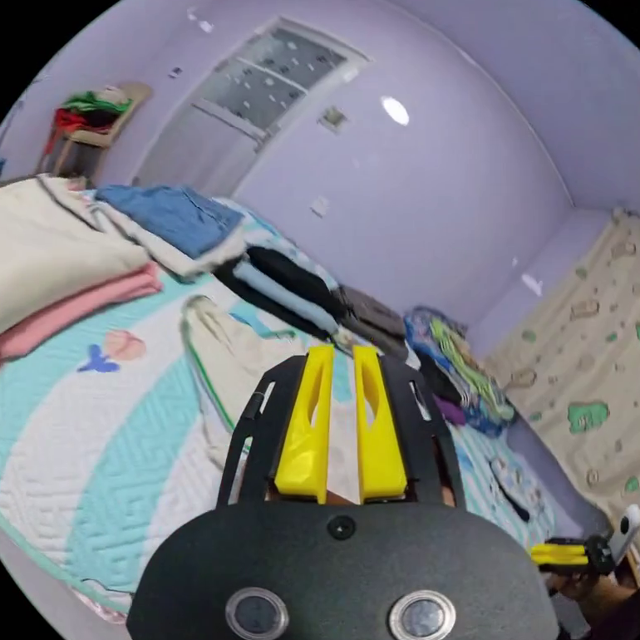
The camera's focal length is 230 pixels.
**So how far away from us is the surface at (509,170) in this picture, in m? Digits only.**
1.237

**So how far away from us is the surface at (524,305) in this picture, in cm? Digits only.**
140.2

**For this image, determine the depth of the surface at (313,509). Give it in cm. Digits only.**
4.5

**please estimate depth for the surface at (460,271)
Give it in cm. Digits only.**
160.2

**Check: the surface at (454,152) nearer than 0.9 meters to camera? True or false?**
false

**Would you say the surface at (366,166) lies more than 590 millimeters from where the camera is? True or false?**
true

